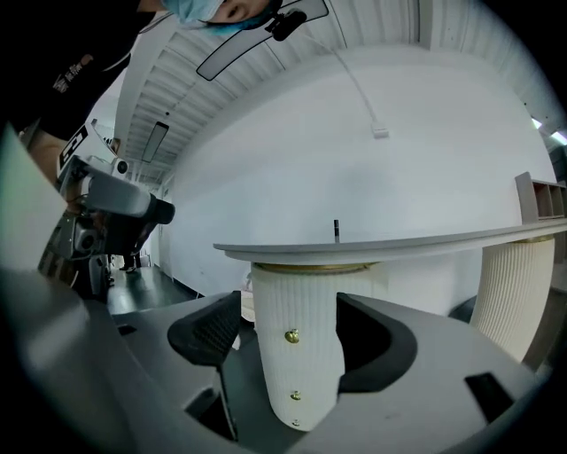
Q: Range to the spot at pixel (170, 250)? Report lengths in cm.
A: It's about 187.7 centimetres away.
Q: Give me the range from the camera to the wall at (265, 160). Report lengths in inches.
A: Somewhere near 37.2 inches.
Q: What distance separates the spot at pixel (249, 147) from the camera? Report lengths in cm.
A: 104.6 centimetres.
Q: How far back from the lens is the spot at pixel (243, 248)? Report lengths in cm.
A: It's about 15.5 centimetres away.
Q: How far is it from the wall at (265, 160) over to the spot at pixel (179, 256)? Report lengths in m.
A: Somewhere around 1.841 metres.
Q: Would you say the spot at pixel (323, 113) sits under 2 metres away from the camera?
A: yes
